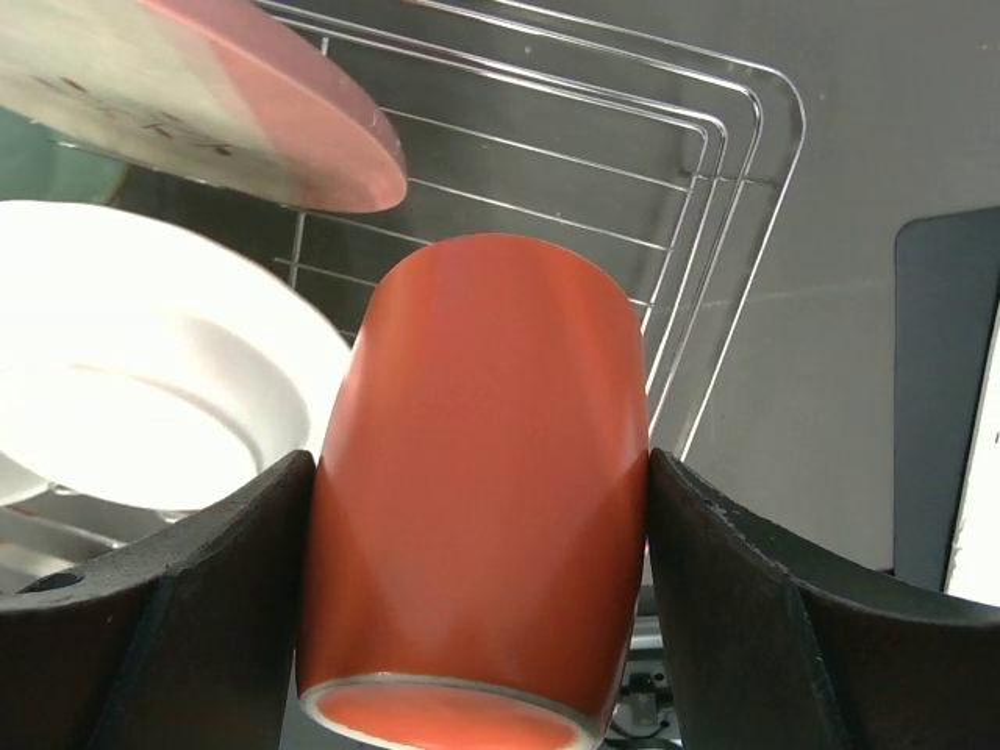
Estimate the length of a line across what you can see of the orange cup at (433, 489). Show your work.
Real span ~ 6.7 cm
Edge pixels: (316, 478), (644, 510)
Apparent span = sqrt((644 - 316)**2 + (510 - 478)**2) = 330 px
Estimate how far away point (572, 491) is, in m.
0.11
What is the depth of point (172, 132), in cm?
26.6
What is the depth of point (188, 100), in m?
0.22
